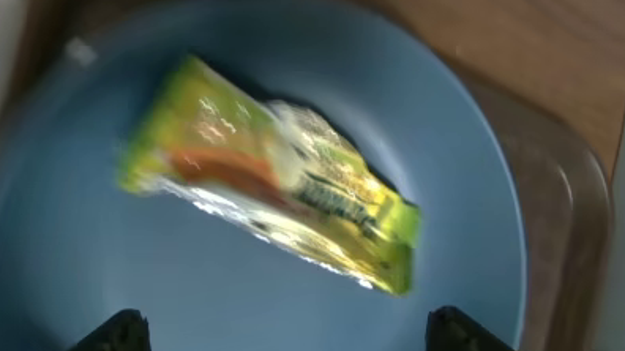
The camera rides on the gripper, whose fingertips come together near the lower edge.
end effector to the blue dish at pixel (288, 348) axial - 3.7 inches.
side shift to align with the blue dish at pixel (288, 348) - 0.1 inches right.
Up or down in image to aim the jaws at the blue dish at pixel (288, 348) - Down.
